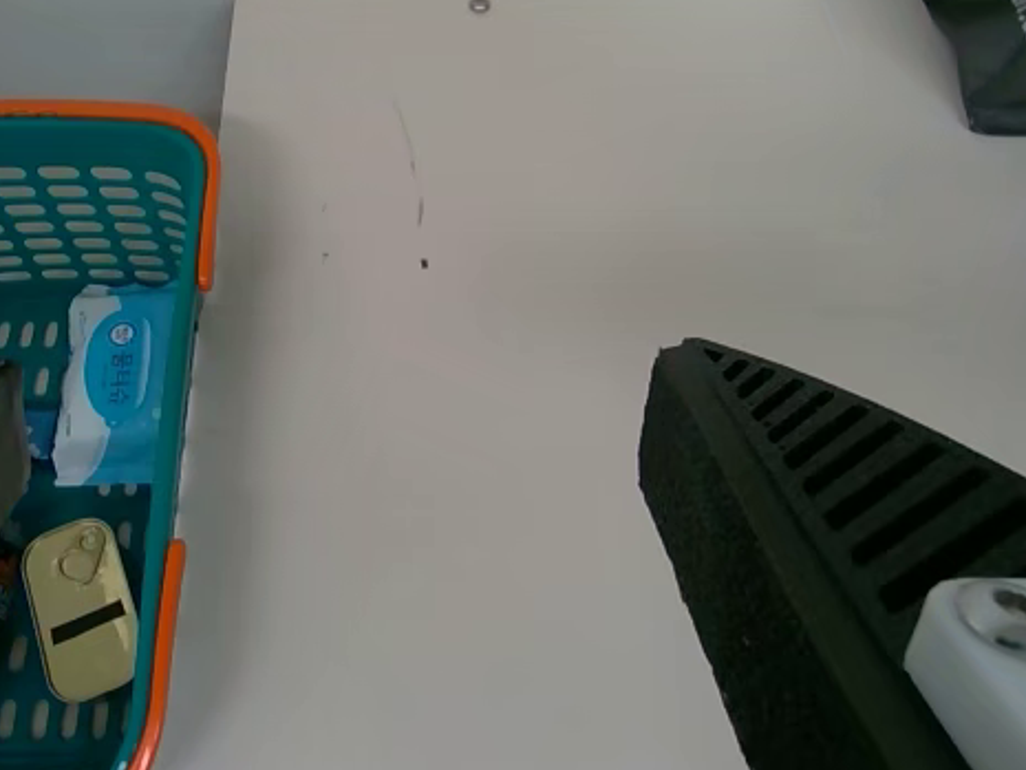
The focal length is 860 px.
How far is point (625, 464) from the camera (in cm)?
45.1
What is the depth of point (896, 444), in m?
0.09
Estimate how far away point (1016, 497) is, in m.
0.08
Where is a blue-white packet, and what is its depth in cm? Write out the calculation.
Position in the image: (120, 325)
Opposite edges: (101, 485), (124, 287)
Span in the image = √((124 − 101)² + (485 − 287)²) = 199 px
Physical span ≈ 13.4 cm
Depth = focal length × physical span / span in the image = 860 × 13.4 / 199 = 57.9 cm
